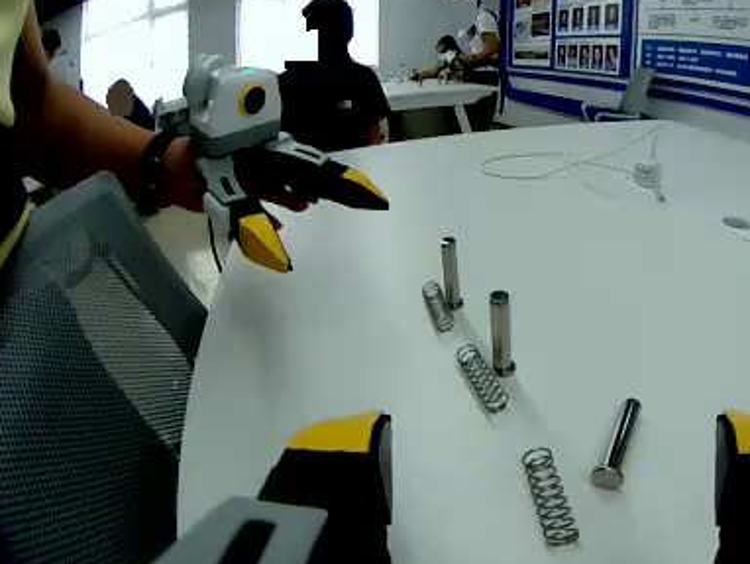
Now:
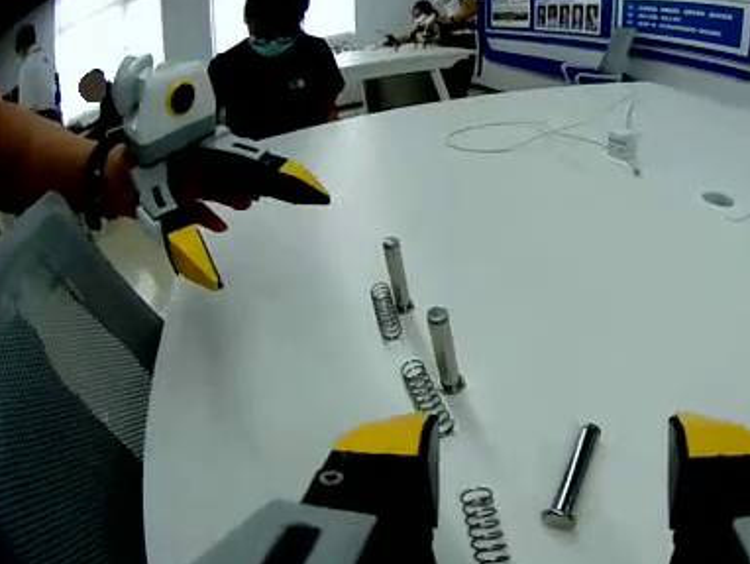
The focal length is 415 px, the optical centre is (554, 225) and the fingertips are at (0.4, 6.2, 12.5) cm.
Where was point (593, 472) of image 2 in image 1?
[635, 440]
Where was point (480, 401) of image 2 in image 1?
[527, 382]
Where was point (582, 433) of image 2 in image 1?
[624, 405]
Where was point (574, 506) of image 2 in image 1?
[621, 465]
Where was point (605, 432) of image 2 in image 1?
[643, 407]
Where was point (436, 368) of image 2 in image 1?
[491, 352]
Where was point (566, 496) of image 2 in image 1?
[612, 457]
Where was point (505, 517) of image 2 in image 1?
[561, 477]
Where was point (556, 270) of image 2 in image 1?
[593, 278]
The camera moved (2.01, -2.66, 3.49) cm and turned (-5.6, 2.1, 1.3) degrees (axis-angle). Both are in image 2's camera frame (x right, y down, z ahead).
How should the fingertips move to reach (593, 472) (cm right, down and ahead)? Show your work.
Match in image 1: (635, 440)
Lens distortion: too large to triangulate
Depth by eye ≈ 18.2 cm
Right of the camera ≈ 2.0 cm
Down from the camera ≈ 12.4 cm
From the fingertips = (right, down, depth) - fingertips = (2.0, 12.4, 18.2) - (0.4, 6.2, 12.5) = (1.6, 6.2, 5.7) cm
If I closed now, would that point be between the fingertips? no
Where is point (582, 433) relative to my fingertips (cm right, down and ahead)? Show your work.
Match in image 1: (624, 405)
Lens distortion: noticeable, but triangulation still works here
With the camera's turn undone = (624, 405) rotated by (5.6, -2.1, -1.3) degrees = (610, 356)
Parallax in y = 356 - 433 = -77 px
Pixels from centre = 356 - 225 = 131 px
Depth = (focal length × move down - pixels from centre × move ahead) / parallax = (415 × (-2.66) - 131 × 3.49) / (-77) = (-1103.9 - 457.19) / (-77) = -1561.09 / (-77) = 20.3 cm
Right of the camera ≈ 1.5 cm
Down from the camera ≈ 11.2 cm
From the fingertips = (right, down, depth) - fingertips = (1.5, 11.2, 20.3) - (0.4, 6.2, 12.5) = (1.1, 5.0, 7.8) cm
If I closed now, would that point be between the fingertips? no
